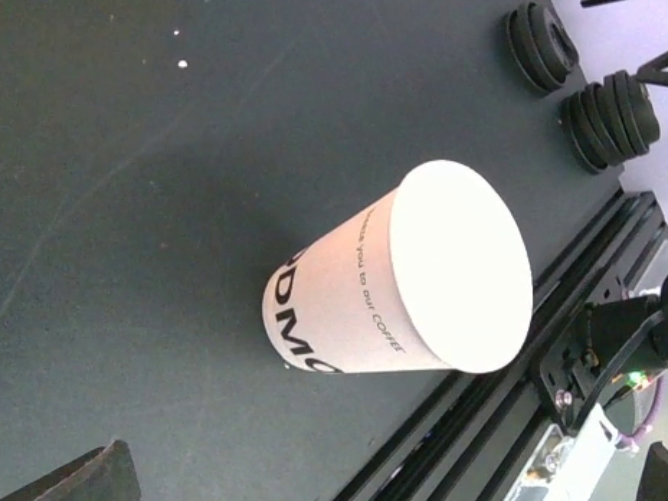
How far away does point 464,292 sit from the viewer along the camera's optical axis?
0.713 ft

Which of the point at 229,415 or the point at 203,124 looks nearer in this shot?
the point at 229,415

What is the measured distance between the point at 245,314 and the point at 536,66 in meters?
0.393

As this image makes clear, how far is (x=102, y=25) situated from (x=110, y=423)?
0.181 metres

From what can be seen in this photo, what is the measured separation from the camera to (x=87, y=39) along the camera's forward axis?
27.0 centimetres

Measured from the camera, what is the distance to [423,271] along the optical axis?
20.6 cm

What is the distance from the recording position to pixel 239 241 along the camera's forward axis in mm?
291

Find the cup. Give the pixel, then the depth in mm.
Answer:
[369,294], 212 mm

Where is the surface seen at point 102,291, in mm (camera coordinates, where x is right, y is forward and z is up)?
(-95, 243, -17)

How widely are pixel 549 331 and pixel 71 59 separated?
0.371 meters

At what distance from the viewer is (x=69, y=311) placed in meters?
0.233

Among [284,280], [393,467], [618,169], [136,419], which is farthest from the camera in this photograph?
[618,169]

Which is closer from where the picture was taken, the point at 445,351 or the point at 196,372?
the point at 445,351

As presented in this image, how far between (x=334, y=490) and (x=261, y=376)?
0.236 feet

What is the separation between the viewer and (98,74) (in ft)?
0.882

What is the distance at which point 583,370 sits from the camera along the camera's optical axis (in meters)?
0.441

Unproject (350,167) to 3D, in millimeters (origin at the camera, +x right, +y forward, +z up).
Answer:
(11, 356, 51)

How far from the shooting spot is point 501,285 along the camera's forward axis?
23.4cm
